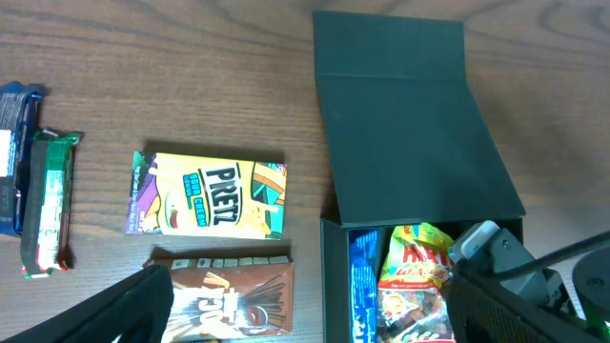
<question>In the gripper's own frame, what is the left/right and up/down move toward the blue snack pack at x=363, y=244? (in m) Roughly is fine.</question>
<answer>right 0.06 m, down 0.14 m</answer>
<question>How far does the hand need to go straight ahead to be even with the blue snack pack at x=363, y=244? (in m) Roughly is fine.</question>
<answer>approx. 0.18 m</answer>
